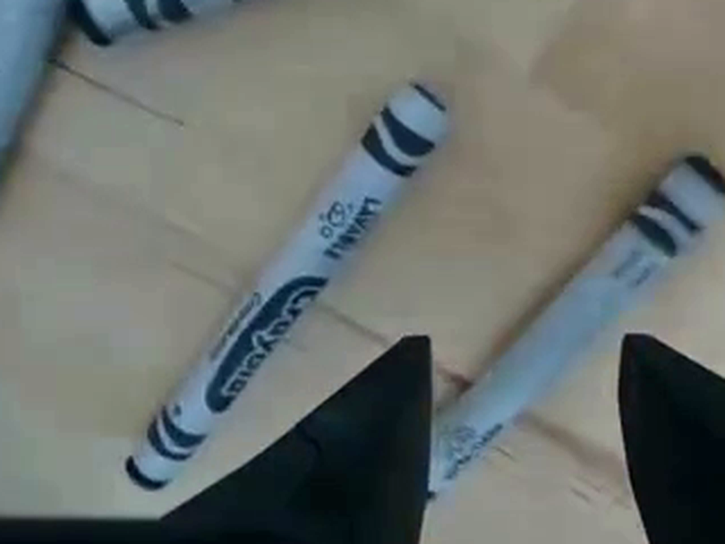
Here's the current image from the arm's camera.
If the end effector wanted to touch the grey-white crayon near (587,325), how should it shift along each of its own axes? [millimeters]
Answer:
8 millimeters right; 3 millimeters up; 4 millimeters forward
